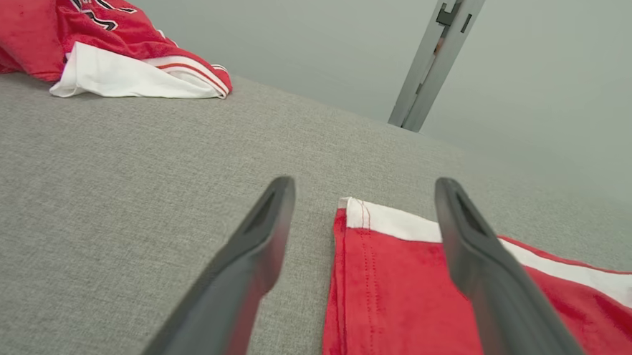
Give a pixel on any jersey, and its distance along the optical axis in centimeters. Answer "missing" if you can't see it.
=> (74,38), 34.1 centimeters
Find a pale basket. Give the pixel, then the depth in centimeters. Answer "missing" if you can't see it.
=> missing
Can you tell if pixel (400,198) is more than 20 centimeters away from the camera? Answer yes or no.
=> Yes.
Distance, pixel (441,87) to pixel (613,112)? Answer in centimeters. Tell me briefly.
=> Looks like 38.6 centimeters.
